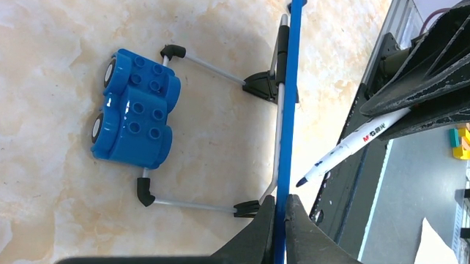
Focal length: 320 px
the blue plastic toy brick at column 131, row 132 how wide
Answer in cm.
I'd say 4.9 cm.
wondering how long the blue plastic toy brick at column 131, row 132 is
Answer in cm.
Somewhere around 9.0 cm.
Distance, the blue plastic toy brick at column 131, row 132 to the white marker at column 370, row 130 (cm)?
Best guess: 17.3 cm.
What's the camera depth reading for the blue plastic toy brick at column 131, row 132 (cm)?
It's about 23.6 cm away.
